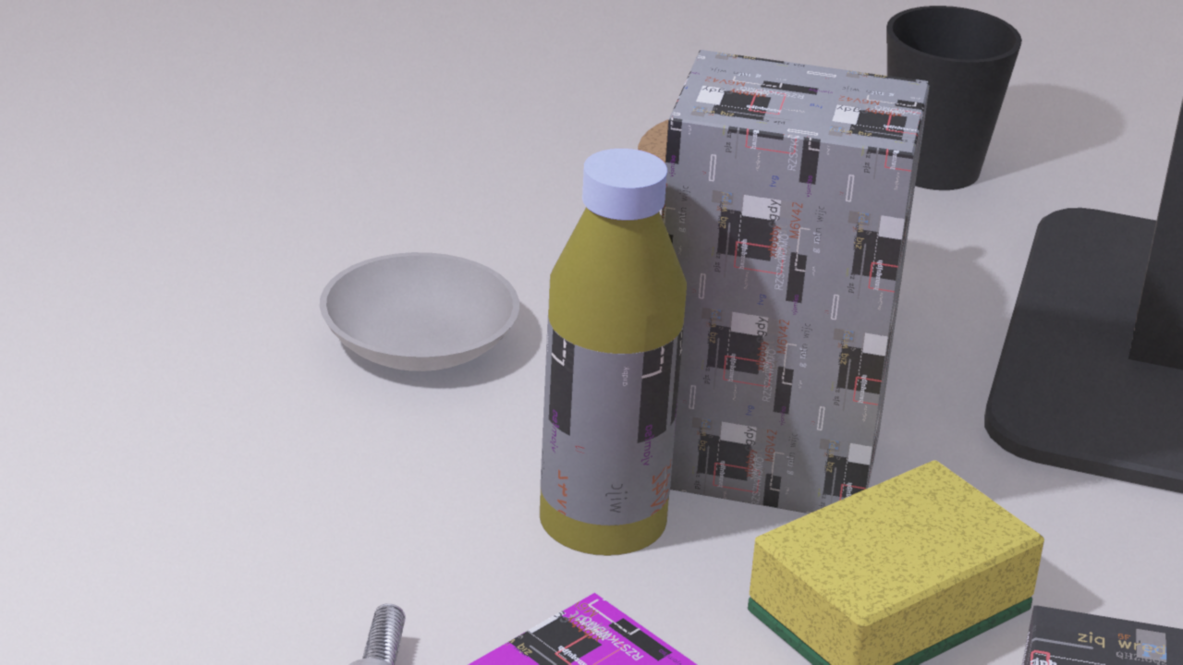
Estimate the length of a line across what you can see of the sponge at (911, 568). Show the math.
Physical size ~ 10.3 cm
Edges: (771, 629), (1021, 521)
Size in the image = sqrt((1021 - 771)**2 + (629 - 521)**2) = 272 px
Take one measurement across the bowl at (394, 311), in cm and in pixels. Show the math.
Physical size ~ 8.6 cm
Edges: (321, 311), (518, 311)
Size in the image = 518 - 321 = 197 px
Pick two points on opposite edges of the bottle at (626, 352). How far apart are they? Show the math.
Physical size ~ 5.0 cm
Edges: (546, 348), (680, 355)
Size in the image = sqrt((680 - 546)**2 + (355 - 348)**2) = 134 px
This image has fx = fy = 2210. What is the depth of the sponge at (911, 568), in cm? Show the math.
Distance from the camera = focal length * physical size / size in the image = 2210 * 10.3 / 272 = 83.7 cm
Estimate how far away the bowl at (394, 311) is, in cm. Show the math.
Distance from the camera = focal length * physical size / size in the image = 2210 * 8.6 / 197 = 96.5 cm
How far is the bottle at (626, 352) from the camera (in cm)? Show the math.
Distance from the camera = focal length * physical size / size in the image = 2210 * 5.0 / 134 = 82.5 cm
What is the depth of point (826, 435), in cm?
86.4
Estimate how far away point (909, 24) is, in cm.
112.6
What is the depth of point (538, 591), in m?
0.836
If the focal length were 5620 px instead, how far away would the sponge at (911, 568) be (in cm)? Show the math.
Distance from the camera = focal length * physical size / size in the image = 5620 * 10.3 / 272 = 212.8 cm
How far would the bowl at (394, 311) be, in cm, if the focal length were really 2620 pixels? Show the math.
Distance from the camera = focal length * physical size / size in the image = 2620 * 8.6 / 197 = 114.4 cm
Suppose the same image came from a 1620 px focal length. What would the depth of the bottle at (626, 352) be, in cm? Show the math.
Distance from the camera = focal length * physical size / size in the image = 1620 * 5.0 / 134 = 60.4 cm
